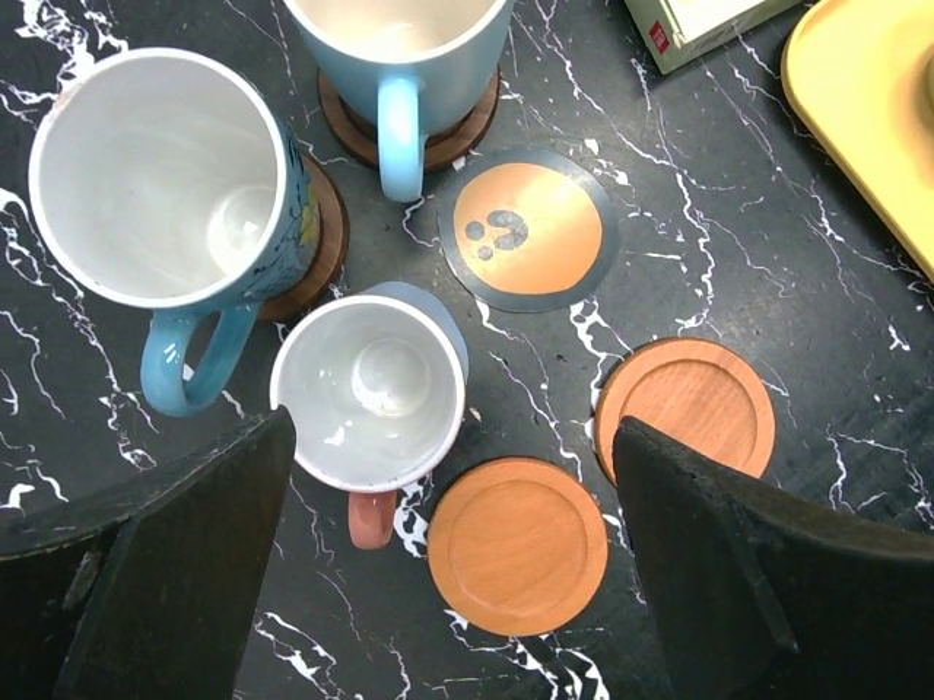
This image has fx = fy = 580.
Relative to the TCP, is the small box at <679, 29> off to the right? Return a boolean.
true
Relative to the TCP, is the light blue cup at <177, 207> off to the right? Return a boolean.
false
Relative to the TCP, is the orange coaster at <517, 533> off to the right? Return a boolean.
true
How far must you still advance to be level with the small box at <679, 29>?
19.2 centimetres
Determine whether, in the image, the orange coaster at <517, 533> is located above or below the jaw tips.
below
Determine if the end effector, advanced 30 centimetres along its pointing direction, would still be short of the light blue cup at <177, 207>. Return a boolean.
false
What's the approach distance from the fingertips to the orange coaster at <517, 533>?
3.4 centimetres
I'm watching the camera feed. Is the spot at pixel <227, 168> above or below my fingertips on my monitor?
above
